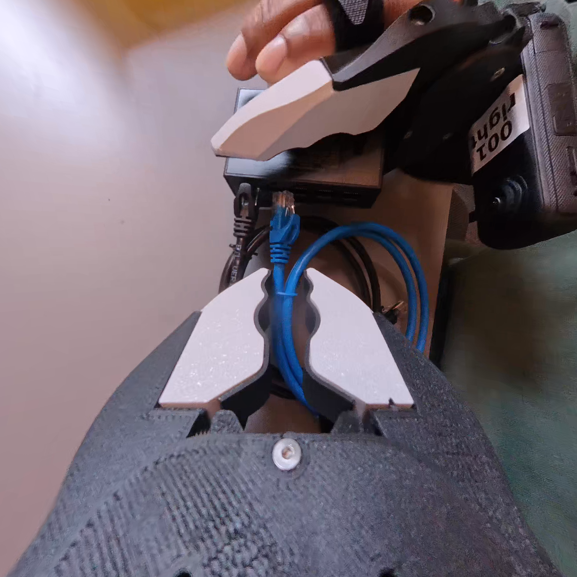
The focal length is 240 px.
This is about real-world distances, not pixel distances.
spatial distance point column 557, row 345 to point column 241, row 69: 254 mm
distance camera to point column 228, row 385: 67 mm
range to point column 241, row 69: 117 mm
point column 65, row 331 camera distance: 124 mm
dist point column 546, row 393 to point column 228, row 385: 210 mm
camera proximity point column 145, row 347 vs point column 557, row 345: Point column 145, row 347
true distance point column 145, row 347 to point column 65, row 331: 38 mm
